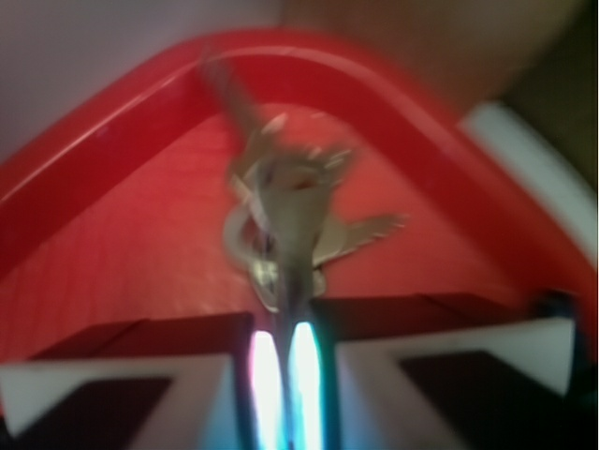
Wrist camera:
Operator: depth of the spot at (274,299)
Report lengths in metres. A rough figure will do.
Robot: 0.08 metres
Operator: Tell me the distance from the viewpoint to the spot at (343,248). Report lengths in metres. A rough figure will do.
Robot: 0.09 metres
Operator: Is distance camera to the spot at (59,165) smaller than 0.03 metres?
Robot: no
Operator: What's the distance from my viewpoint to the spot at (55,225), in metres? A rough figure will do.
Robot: 0.08 metres
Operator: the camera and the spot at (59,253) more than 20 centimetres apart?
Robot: no
